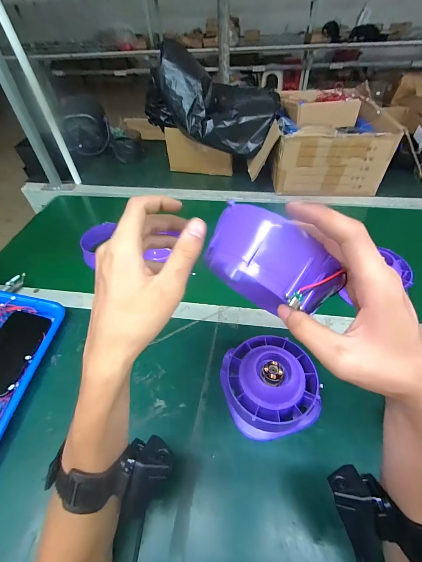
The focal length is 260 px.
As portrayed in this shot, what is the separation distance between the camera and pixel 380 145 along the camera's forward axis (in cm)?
66.0

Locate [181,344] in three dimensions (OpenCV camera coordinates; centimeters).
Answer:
(-5.3, 11.5, 47.6)

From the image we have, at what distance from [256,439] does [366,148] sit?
2.348 ft

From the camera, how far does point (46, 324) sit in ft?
1.56

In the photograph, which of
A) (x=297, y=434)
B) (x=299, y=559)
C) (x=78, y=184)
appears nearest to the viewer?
(x=299, y=559)

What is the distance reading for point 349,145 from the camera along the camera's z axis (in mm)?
665

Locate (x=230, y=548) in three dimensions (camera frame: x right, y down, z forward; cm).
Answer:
(2.2, 31.0, 30.4)

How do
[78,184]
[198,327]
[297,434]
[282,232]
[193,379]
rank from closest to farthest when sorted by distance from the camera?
[282,232] → [297,434] → [193,379] → [198,327] → [78,184]

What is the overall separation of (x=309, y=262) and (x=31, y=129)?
2.938 feet

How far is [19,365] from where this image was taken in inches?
16.98

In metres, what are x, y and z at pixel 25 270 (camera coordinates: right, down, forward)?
(-0.540, -0.030, 0.765)

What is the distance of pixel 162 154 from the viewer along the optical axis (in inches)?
37.43

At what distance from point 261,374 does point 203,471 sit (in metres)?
0.15

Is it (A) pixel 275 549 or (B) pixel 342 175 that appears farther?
(B) pixel 342 175

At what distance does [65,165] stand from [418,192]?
3.611ft

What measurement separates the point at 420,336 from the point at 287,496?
0.941ft

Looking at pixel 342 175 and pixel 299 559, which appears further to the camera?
pixel 342 175

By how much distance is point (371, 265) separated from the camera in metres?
0.16

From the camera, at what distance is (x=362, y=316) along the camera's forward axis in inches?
6.74

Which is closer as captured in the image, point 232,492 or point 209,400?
point 232,492

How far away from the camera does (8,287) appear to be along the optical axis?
0.56 meters

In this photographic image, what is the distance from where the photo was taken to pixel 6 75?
25.76 inches

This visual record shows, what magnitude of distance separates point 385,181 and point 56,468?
3.523ft
